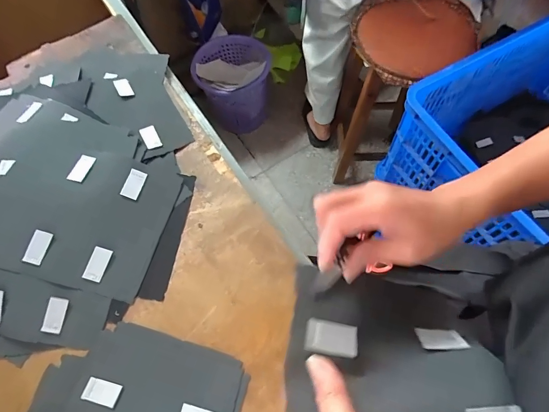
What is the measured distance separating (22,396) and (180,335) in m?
0.168

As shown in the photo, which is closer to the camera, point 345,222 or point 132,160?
point 345,222

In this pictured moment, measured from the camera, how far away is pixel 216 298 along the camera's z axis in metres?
0.379

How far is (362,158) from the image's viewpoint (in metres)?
1.182

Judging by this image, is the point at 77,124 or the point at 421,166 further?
the point at 421,166

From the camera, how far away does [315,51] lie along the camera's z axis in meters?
1.109

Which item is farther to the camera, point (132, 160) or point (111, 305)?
point (132, 160)

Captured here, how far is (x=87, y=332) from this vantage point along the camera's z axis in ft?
1.207

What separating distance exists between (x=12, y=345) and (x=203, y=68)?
1131mm

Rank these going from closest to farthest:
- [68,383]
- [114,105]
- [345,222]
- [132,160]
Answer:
[345,222] < [68,383] < [132,160] < [114,105]

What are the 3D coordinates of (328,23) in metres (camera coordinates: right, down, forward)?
(0.156, -0.526, 0.971)

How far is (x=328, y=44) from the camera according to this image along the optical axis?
3.483 ft

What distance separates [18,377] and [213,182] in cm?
29.9

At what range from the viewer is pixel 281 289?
37.6 cm

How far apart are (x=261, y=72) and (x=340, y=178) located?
19.47 inches

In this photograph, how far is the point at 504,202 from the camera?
10.90 inches

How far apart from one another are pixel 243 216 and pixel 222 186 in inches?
2.16

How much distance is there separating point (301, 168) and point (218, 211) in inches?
38.19

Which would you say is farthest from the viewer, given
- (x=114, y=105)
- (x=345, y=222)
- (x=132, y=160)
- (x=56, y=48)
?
(x=56, y=48)

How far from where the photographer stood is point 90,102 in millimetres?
482

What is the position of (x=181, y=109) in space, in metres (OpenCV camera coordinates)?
(-0.141, -0.145, 0.506)

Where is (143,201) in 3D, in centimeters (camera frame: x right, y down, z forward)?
(-16.3, -0.5, 41.8)

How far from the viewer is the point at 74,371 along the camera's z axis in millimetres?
354
